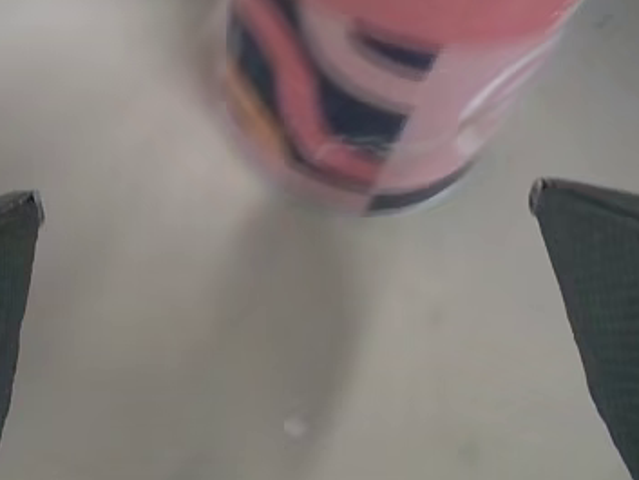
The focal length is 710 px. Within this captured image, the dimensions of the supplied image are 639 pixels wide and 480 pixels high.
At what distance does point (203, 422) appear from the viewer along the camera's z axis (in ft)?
0.418

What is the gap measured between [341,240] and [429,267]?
19 millimetres

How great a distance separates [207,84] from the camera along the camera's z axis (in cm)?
16.6

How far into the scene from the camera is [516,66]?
0.396 ft

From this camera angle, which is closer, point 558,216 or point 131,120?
point 558,216

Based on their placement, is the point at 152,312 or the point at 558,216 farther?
the point at 152,312

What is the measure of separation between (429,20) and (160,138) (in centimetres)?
7.3

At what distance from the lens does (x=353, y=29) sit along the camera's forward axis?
0.366ft

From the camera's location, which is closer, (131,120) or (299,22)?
(299,22)

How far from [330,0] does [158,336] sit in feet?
0.224

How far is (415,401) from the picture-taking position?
138 mm

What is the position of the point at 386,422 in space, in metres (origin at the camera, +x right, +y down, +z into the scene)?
(0.012, 0.033, 0.135)

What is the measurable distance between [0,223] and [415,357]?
86mm

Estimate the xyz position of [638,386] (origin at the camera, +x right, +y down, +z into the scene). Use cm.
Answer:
(3.5, 1.6, 8.4)

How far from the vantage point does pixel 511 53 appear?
0.116m

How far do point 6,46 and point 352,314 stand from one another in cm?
10.2

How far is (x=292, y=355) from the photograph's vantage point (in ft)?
0.453

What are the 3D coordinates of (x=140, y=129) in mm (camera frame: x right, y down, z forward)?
(-41, -25, 156)

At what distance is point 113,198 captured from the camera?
0.147m

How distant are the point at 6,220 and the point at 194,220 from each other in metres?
0.066

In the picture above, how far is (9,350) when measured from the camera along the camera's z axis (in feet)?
0.276
